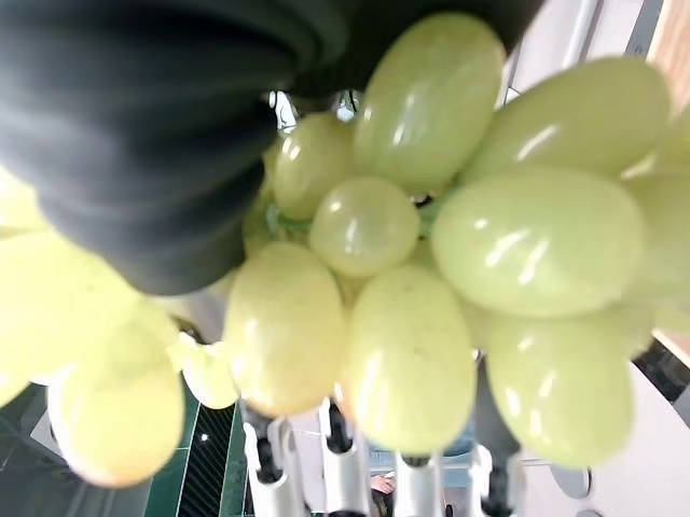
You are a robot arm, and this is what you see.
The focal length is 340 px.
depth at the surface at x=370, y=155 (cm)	7.7
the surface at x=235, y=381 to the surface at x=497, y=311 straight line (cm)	6.1
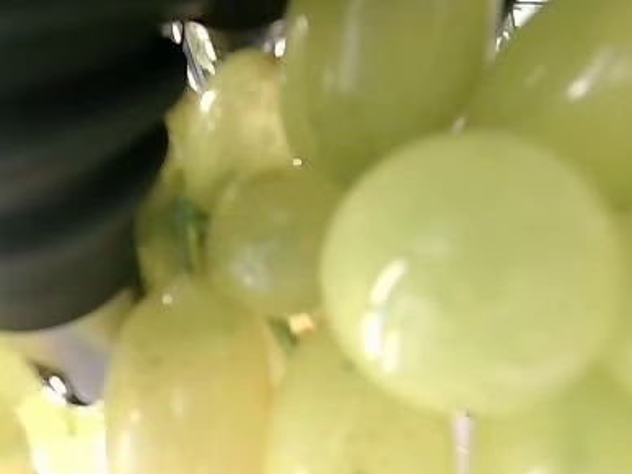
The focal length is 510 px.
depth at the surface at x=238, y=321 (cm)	8.1
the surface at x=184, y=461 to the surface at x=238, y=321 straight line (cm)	2.3
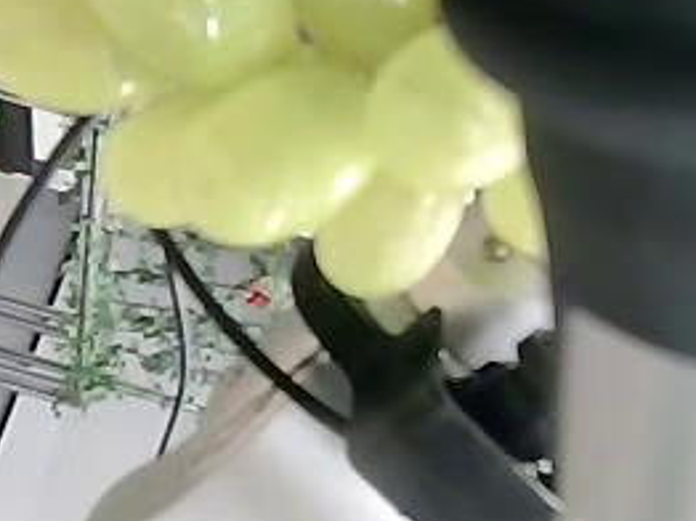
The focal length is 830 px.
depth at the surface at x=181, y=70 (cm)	11.1
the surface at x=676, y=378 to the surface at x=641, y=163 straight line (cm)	2.2
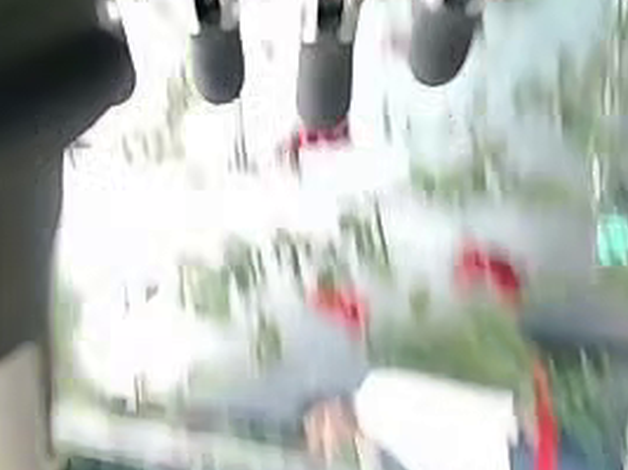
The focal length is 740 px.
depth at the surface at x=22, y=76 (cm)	6.7
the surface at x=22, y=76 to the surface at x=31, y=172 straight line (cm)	1.0
